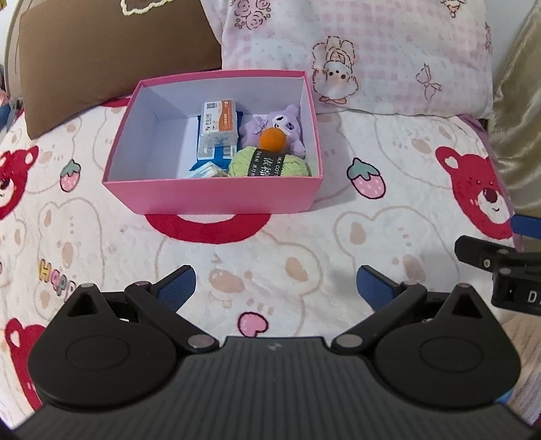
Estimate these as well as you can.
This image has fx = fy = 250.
From the orange ball at (274, 139) to the small white packet at (207, 170) it is 0.109 meters.
The orange-and-white packet at (217, 123) lies at a distance from the pink box at (216, 199) of about 0.135 meters.
Measured from the camera, the small white packet at (207, 170) is 0.336 meters away.
The camera's distance to the pink box at (216, 199) comes out to 0.328 meters.
